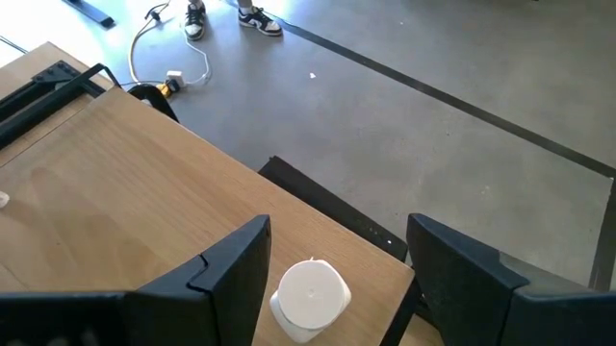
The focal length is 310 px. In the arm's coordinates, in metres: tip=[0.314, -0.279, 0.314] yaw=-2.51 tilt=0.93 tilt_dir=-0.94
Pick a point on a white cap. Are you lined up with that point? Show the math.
White cap: at (311, 288)
Where the gripper would land if lowered straight down: (333, 286)
Error right in the image: about -0.013 m
Error up in the image: about -0.001 m
Image right, in the arm's axes = (cos(yaw), sin(yaw)) = (cos(-2.51), sin(-2.51)) = (-0.807, -0.590)
Image up, in the arm's axes = (-sin(yaw), cos(yaw)) = (0.590, -0.807)
Move = error right * image right + error up * image up = -0.013 * (-0.807, -0.590) + (-0.001) * (0.590, -0.807) = (0.010, 0.008) m
Goal = tip + move = (0.314, -0.279) + (0.010, 0.008) = (0.324, -0.271) m
Length of the move = sqrt(0.010^2 + 0.008^2) = 0.013 m
Lined up (within 0.02 m)? 0.013 < 0.02, so yes
